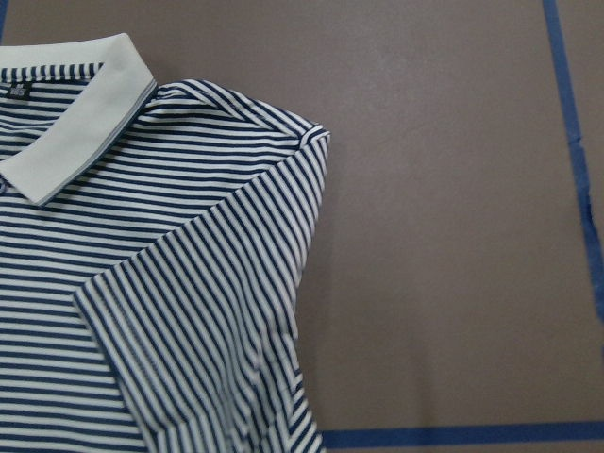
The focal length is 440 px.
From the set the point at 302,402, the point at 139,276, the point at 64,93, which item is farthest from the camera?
the point at 64,93

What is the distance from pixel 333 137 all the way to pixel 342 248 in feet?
0.250

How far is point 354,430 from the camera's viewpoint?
24.8cm

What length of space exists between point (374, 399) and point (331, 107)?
18.9 cm

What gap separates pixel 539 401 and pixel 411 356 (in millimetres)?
77

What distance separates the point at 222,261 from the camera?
265 mm

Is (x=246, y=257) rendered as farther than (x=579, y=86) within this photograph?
No

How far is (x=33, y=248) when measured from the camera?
26.7cm

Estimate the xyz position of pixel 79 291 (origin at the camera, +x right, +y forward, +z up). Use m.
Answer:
(-0.132, 0.257, -0.039)

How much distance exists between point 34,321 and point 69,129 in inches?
4.76

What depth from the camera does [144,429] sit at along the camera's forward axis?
0.796 ft

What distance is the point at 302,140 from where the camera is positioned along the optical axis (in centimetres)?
28.0

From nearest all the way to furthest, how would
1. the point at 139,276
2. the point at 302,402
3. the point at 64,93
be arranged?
1. the point at 302,402
2. the point at 139,276
3. the point at 64,93

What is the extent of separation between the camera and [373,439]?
247mm

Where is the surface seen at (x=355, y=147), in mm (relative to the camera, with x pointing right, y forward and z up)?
(35, 292, 52)

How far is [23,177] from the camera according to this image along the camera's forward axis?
10.77 inches

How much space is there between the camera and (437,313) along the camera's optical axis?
264 millimetres

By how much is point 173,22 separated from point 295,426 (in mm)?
283

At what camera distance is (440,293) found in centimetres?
26.7

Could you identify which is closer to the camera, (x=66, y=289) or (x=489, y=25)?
(x=66, y=289)

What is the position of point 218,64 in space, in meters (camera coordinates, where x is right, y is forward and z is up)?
(-0.060, 0.307, 0.113)

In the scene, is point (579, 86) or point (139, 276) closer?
point (139, 276)
